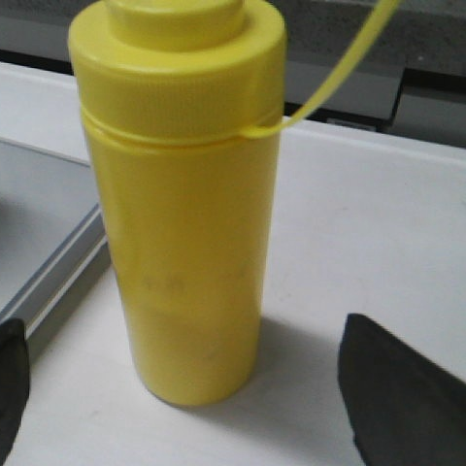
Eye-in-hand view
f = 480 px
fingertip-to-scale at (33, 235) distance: 6.6 inches
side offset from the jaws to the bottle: 0.2 inches to the left
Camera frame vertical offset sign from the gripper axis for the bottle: up
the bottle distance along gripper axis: 0.7 inches
